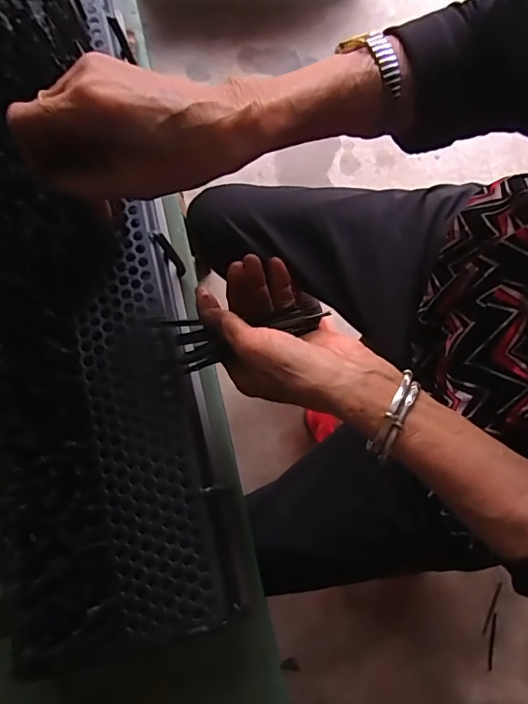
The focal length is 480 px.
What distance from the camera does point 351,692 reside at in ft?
2.73

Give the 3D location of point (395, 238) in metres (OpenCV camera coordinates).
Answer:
(0.146, -0.118, 0.513)

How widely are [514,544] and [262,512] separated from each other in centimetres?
29.7

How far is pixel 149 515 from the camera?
34.6cm

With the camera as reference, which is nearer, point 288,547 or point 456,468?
point 456,468

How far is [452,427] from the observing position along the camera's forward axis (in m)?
0.29

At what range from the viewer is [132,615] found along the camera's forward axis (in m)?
0.33

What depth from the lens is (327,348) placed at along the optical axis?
0.31 metres

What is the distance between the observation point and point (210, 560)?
0.33 metres

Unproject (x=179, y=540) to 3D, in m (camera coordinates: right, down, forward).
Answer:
(-0.055, 0.134, 0.336)

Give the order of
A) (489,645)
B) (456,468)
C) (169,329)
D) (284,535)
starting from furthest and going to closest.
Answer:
(489,645) → (284,535) → (169,329) → (456,468)

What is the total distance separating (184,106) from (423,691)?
1.02 metres

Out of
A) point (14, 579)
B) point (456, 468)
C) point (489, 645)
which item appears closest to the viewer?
point (456, 468)

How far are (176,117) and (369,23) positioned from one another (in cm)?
137.7

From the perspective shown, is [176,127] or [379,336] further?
[379,336]

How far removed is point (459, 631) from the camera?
85.4 cm

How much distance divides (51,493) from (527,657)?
37.98 inches

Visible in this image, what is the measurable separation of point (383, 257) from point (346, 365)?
0.26 m

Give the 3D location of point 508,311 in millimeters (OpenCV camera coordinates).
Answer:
(189, -29, 347)

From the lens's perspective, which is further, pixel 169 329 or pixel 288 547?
pixel 288 547

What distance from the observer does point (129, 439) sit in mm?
360

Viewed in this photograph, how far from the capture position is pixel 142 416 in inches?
14.27

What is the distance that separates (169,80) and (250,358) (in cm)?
16.4
